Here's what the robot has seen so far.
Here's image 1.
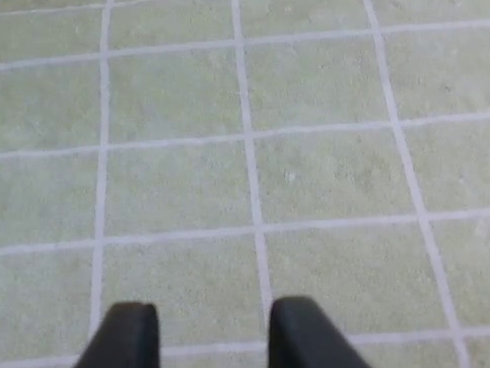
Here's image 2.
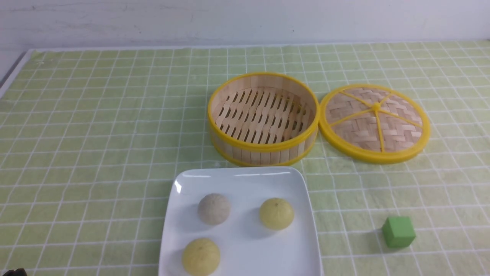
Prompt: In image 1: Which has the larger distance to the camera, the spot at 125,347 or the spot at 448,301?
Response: the spot at 448,301

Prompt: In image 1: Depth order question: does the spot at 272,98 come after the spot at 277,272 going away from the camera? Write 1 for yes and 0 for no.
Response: 1

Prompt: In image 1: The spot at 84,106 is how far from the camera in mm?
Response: approx. 314 millimetres

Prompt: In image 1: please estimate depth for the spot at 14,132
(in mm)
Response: approx. 308 millimetres

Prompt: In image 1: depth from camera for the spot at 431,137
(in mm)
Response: approx. 298 millimetres

